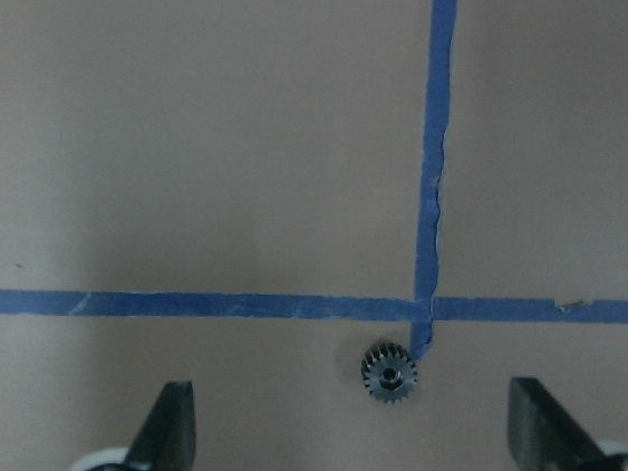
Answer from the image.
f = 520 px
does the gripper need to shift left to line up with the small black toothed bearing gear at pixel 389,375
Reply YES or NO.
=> NO.
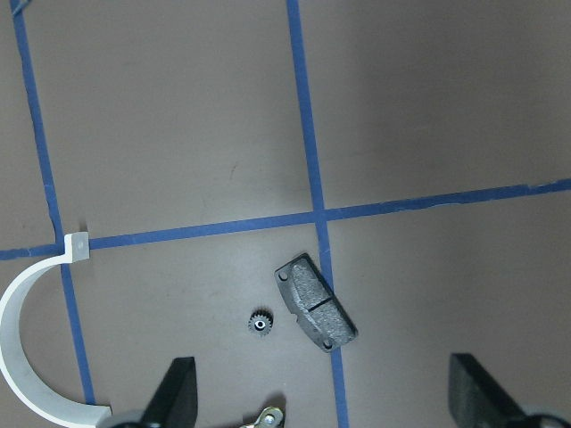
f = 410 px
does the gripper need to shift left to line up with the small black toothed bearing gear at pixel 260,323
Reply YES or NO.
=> YES.
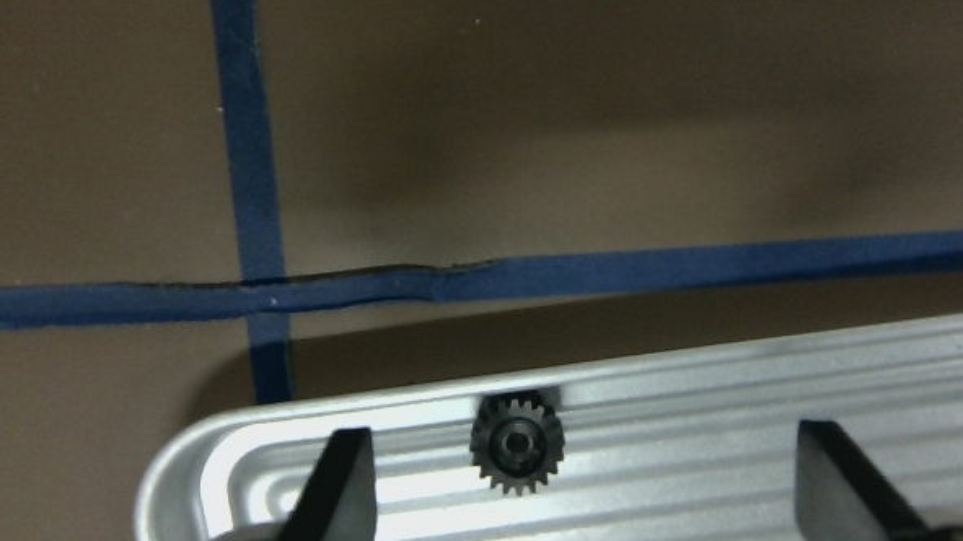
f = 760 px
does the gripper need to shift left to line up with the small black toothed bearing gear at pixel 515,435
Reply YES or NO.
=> YES.
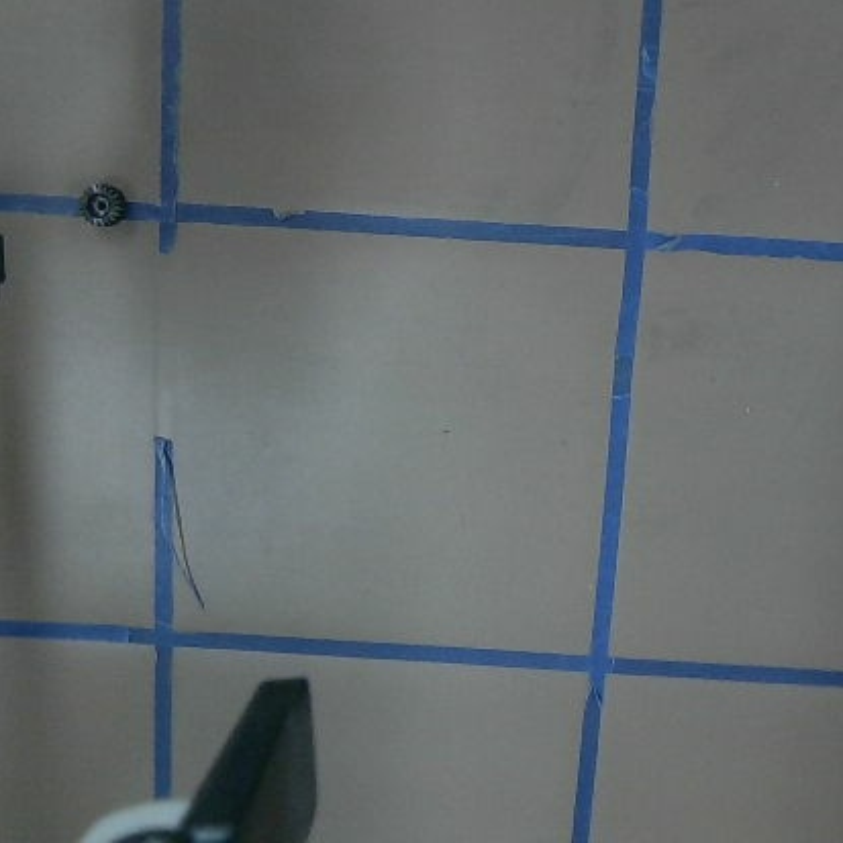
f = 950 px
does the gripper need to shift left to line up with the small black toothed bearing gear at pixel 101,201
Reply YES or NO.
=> YES.
